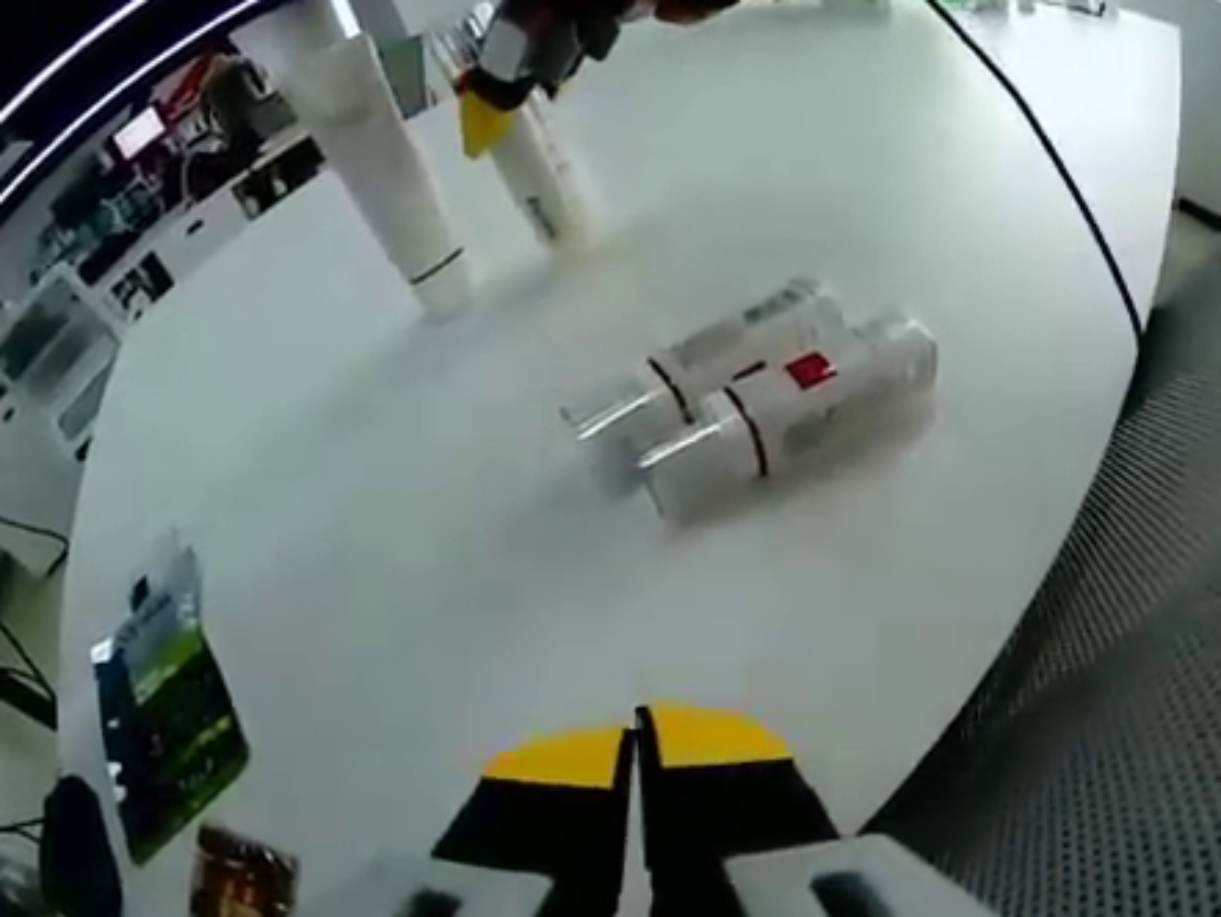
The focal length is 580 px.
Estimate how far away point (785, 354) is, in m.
0.21
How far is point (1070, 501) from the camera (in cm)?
16.1
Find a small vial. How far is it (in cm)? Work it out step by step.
Pixel: (788, 412)
Opposite edges: (768, 369), (812, 455)
Span in the image = sqrt((812 - 768)^2 + (455 - 369)^2) = 97 px
True span: about 3.4 cm
Depth = focal length * true span / span in the image = 580 * 3.4 / 97 = 20.3 cm
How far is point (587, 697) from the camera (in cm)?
17.3
